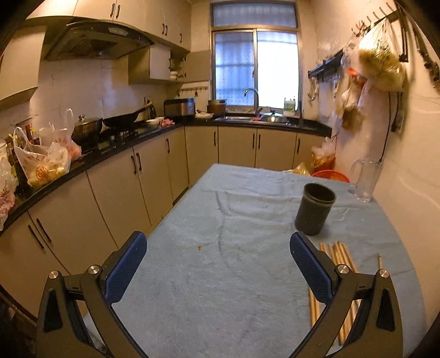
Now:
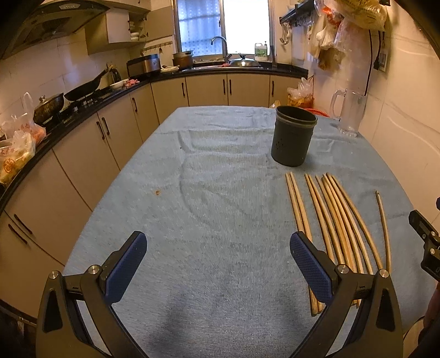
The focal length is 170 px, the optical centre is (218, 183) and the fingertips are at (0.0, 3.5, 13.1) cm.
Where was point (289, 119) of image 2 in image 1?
[313, 200]
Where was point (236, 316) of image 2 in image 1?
[256, 345]
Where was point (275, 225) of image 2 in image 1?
[291, 283]
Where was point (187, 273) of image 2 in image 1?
[223, 313]
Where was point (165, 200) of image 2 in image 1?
[206, 255]
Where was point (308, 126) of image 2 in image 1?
[328, 205]
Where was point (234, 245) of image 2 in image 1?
[260, 296]
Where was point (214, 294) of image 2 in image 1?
[242, 330]
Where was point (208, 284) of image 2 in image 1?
[238, 322]
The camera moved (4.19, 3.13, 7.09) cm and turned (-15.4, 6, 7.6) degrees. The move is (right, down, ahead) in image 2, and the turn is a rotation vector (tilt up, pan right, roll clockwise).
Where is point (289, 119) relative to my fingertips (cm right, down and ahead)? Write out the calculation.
In image 1: (313, 200)
Lens distortion: too large to triangulate
Depth by eye ≈ 25.4 cm
Right of the camera ≈ 12.0 cm
Down from the camera ≈ -10.7 cm
From the fingertips = (right, down, depth) - fingertips = (12.0, -10.7, 25.4) - (0.0, 3.5, 13.1) = (12.0, -14.2, 12.3) cm
Between the fingers? no
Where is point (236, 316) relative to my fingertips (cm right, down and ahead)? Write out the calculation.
In image 1: (256, 345)
Lens distortion: too large to triangulate
Depth by eye ≈ 13.7 cm
Right of the camera ≈ 1.9 cm
Down from the camera ≈ 14.0 cm
From the fingertips = (right, down, depth) - fingertips = (1.9, 14.0, 13.7) - (0.0, 3.5, 13.1) = (1.9, 10.5, 0.6) cm
Between the fingers? no
